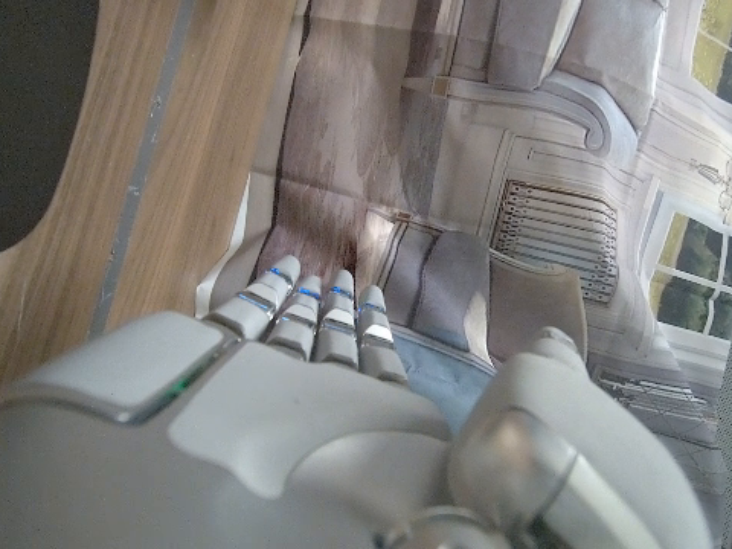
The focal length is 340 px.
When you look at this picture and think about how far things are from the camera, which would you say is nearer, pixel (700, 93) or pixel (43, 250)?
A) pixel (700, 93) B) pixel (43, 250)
B) pixel (43, 250)
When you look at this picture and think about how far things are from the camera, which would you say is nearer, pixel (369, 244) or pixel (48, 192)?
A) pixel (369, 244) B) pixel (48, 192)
B) pixel (48, 192)
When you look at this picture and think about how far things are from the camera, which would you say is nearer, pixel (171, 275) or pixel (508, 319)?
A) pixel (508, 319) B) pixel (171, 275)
B) pixel (171, 275)
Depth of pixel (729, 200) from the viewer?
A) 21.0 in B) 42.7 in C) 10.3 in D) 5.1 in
A) 21.0 in
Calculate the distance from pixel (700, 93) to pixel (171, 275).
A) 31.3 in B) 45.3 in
A) 31.3 in
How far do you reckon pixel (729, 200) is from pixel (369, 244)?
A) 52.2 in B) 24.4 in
B) 24.4 in
